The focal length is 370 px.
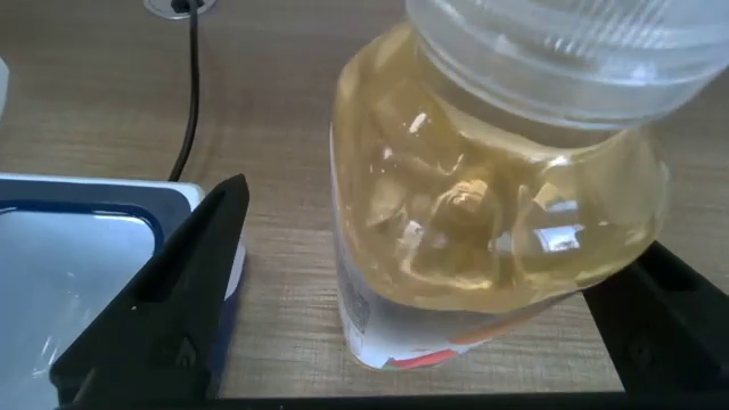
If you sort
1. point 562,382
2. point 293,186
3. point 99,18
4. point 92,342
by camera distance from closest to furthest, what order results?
point 92,342 < point 562,382 < point 293,186 < point 99,18

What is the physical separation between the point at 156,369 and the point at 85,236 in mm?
97

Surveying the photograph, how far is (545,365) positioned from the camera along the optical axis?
18.4cm

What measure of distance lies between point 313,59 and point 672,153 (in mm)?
268

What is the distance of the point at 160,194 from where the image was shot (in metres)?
0.14

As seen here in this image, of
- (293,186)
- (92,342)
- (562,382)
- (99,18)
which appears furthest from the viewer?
(99,18)

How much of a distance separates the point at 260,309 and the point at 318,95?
0.15 meters

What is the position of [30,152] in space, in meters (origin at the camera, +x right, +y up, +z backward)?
(-0.210, 0.032, -0.225)

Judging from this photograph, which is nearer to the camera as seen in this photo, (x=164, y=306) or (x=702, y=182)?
(x=164, y=306)

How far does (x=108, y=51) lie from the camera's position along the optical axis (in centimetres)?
27.4

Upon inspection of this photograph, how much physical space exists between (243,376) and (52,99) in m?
0.23

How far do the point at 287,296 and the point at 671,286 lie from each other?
15.8 centimetres

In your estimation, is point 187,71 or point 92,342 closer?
point 92,342

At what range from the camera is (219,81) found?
0.873ft

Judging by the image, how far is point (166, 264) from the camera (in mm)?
81

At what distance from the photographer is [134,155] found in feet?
0.76

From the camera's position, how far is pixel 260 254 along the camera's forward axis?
20.1 cm

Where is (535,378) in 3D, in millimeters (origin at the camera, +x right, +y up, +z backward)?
(83, -86, -181)

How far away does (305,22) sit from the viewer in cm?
30.8

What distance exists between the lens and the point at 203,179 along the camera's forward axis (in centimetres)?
22.3

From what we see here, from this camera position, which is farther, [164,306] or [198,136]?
[198,136]

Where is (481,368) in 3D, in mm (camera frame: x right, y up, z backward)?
(56, -81, -182)

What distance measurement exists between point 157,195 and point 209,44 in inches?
7.74
